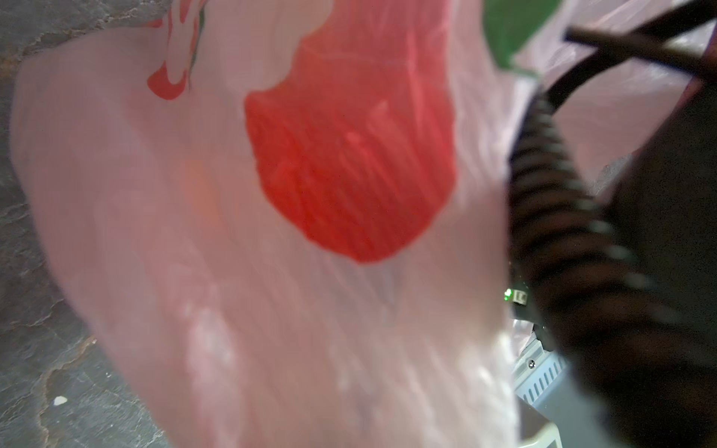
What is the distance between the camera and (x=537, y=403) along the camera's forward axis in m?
0.331

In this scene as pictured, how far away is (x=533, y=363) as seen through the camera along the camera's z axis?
33.2cm

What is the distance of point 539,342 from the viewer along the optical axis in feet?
1.111

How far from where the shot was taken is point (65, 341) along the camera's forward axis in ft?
0.569

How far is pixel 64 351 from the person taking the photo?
0.568ft

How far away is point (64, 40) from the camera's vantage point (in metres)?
0.179

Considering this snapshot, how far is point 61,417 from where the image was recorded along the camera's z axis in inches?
6.72
